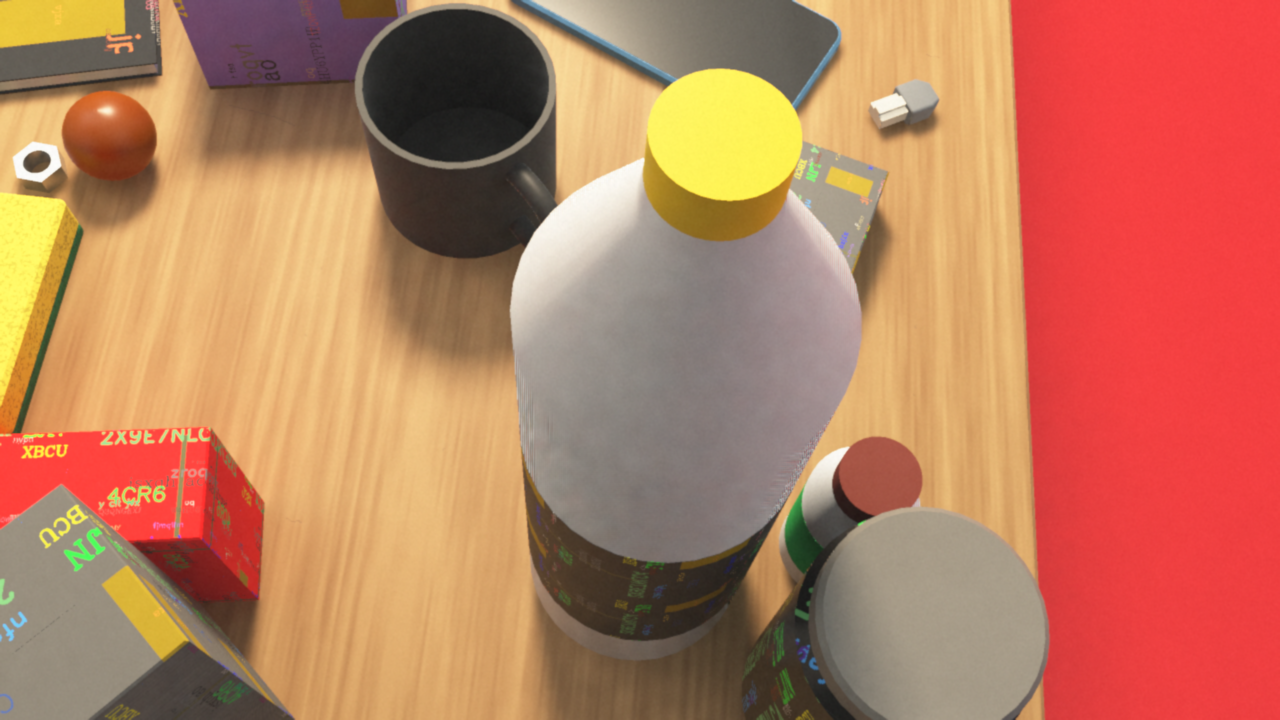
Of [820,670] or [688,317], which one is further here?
[820,670]

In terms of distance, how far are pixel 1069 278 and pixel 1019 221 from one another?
2.443 ft

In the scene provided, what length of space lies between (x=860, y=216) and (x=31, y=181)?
0.375 meters

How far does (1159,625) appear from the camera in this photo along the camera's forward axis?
1.161m

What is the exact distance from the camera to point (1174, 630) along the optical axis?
1.160m

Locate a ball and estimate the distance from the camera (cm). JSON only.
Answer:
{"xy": [109, 135], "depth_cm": 55.3}

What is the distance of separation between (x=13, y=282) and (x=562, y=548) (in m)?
0.289

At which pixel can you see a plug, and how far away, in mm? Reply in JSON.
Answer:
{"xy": [905, 104], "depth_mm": 615}

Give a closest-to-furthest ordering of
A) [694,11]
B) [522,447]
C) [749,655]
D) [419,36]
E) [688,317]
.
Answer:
[688,317] < [522,447] < [749,655] < [419,36] < [694,11]

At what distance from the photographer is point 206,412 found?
1.778 feet

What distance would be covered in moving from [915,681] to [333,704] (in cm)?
24.3

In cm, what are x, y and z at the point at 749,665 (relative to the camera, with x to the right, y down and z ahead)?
(4.2, 11.8, 49.0)

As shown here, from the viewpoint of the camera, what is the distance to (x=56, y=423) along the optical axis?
536 millimetres

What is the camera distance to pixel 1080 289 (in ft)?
4.259

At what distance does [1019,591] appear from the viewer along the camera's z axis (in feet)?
1.240

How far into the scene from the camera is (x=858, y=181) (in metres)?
0.576

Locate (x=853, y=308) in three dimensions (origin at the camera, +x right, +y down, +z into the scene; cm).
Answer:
(5.3, -1.3, 31.1)

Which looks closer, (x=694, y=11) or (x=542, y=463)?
(x=542, y=463)

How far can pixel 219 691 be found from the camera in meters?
0.400
